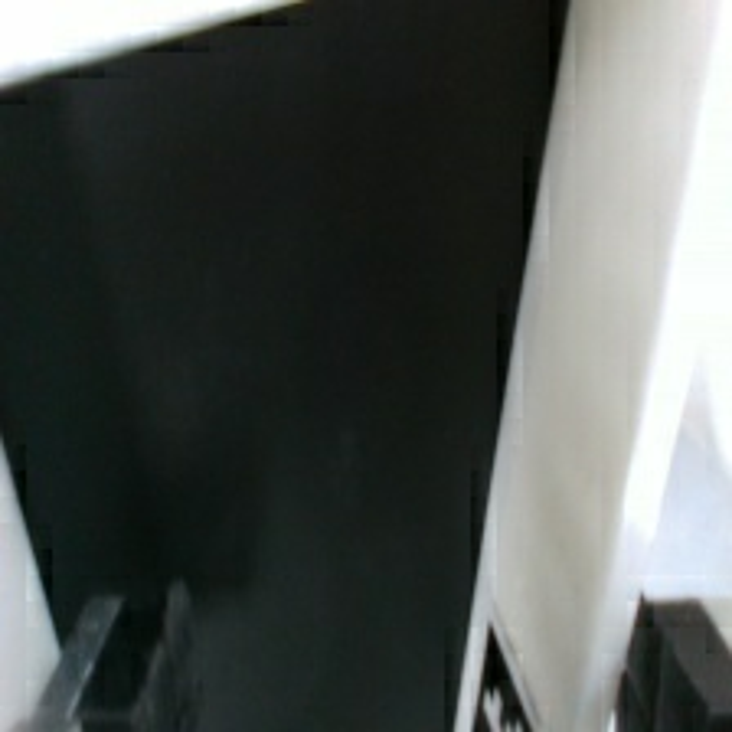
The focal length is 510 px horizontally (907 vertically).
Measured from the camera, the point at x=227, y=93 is 0.074m away.
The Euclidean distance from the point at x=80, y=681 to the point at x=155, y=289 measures 0.032m.
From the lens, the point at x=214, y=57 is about 0.073m away.
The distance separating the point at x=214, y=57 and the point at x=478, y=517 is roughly 0.066m.
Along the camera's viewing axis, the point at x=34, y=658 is 0.085m out.
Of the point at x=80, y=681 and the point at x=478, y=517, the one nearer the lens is the point at x=80, y=681.
